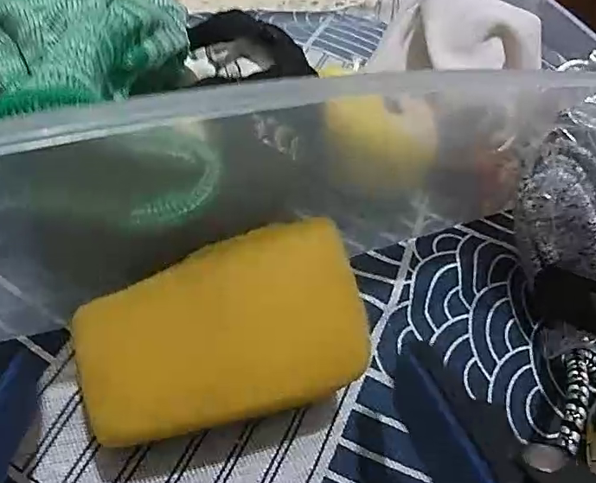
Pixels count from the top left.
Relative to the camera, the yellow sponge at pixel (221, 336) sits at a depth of 4 inches.
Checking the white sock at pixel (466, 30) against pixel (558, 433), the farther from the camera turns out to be the white sock at pixel (466, 30).
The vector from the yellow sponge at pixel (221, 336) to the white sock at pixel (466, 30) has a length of 6 inches.
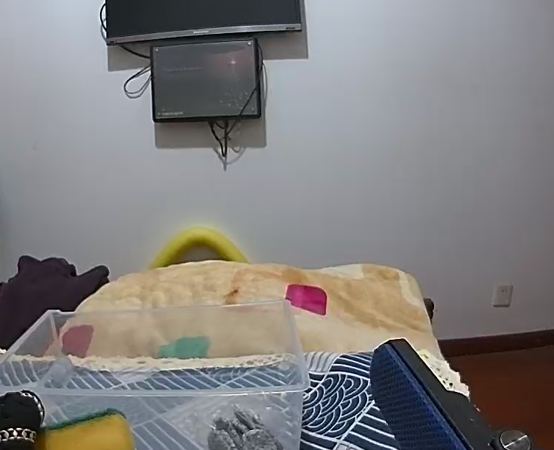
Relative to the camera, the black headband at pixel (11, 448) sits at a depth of 8 inches.
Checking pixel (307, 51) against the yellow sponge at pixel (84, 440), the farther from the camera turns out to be pixel (307, 51).
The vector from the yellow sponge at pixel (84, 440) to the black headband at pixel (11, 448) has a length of 2 inches.
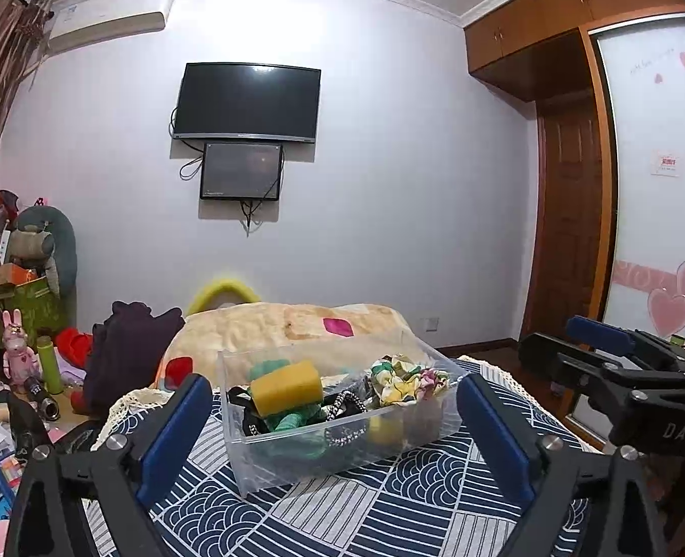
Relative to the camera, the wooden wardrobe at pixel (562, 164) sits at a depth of 70 inches.
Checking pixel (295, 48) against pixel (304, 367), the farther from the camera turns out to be pixel (295, 48).
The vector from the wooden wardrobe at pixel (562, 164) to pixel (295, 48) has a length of 77 inches.
